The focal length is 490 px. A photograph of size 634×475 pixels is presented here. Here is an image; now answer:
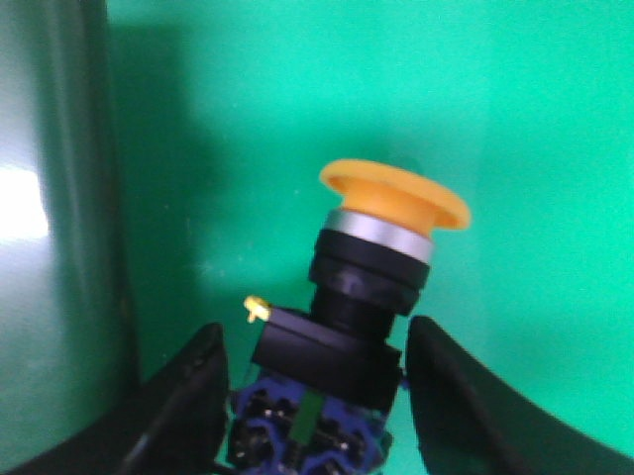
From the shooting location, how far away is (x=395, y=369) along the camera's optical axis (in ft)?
0.351

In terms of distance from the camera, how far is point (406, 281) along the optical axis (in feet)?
0.352

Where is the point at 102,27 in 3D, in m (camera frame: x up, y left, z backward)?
(0.041, 0.044, -0.102)

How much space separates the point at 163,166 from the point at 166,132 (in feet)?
0.037

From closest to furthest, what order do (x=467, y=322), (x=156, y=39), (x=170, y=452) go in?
(x=170, y=452)
(x=156, y=39)
(x=467, y=322)

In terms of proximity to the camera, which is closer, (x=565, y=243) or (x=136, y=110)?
(x=136, y=110)

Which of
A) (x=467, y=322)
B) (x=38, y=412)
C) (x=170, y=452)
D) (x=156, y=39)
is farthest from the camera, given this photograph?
(x=467, y=322)

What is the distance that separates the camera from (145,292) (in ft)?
0.525

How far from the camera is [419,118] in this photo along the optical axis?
0.176m

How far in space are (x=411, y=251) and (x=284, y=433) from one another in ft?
0.153

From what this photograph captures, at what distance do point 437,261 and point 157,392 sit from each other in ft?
0.402

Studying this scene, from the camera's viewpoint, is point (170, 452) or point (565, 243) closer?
point (170, 452)

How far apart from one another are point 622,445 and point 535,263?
89mm

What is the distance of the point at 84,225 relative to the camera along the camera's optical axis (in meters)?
0.096

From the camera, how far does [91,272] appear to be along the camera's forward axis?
0.321ft

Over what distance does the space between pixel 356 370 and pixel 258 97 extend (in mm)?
99

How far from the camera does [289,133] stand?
16.6cm

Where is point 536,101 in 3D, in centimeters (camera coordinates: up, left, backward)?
(4.7, -8.4, -18.5)

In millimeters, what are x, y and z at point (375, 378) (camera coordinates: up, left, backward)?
(-32, -13, -103)

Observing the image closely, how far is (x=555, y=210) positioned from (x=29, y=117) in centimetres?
17.6

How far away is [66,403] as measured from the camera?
9.6 cm

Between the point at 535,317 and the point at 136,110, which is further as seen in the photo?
the point at 535,317

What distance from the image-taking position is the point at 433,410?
0.314 ft
